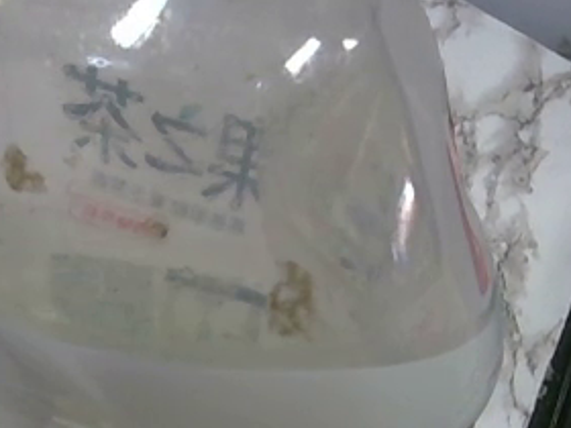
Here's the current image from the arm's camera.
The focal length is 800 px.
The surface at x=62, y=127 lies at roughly 7.1 centimeters from the camera.
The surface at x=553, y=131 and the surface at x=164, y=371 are 58.8 centimeters apart.
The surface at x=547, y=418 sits 45.5 centimeters from the camera.
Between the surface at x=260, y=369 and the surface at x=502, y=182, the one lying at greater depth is the surface at x=502, y=182.
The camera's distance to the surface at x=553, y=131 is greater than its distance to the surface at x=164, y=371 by 54.9 centimeters.
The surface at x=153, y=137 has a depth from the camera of 7.2 centimeters.
